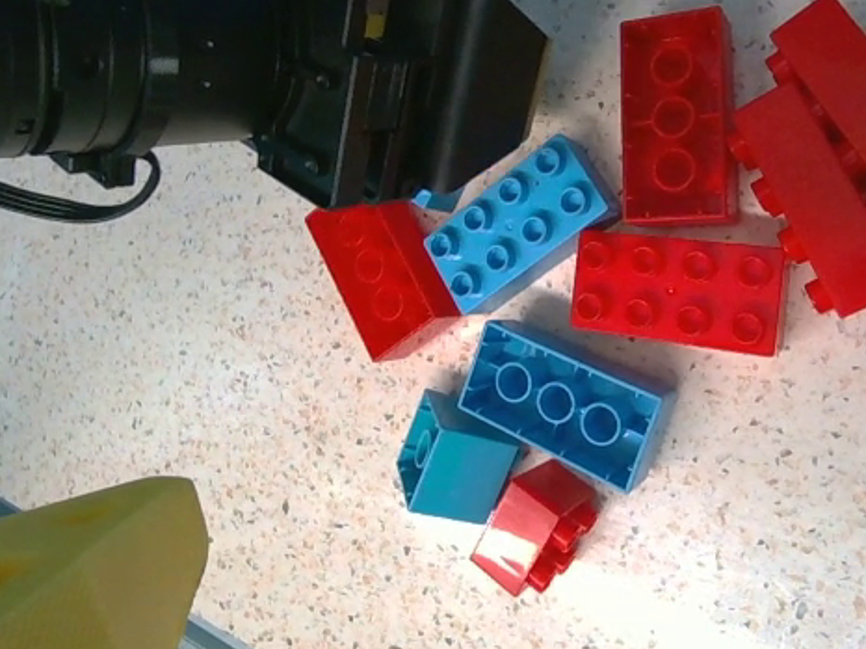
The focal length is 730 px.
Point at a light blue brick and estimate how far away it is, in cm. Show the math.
Pixel: (500, 242)
Opposite edges: (446, 286), (593, 169)
Size in the image = √((593 - 446)² + (286 - 169)²) = 188 px
True size ≈ 6.3 cm
Distance = focal length · true size / size in the image = 730 · 6.3 / 188 = 24.5 cm
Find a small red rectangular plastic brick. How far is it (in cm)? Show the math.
Pixel: (679, 56)
Opposite edges: (676, 14), (680, 222)
Size in the image = √((680 - 676)² + (222 - 14)²) = 208 px
True size ≈ 6.4 cm
Distance = focal length · true size / size in the image = 730 · 6.4 / 208 = 22.5 cm
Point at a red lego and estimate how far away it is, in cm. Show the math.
Pixel: (707, 294)
Opposite edges: (576, 281), (783, 303)
Size in the image = √((783 - 576)² + (303 - 281)²) = 208 px
True size ≈ 6.3 cm
Distance = focal length · true size / size in the image = 730 · 6.3 / 208 = 22.1 cm
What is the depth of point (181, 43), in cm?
16.1
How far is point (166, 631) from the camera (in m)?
0.086
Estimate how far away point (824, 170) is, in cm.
19.3
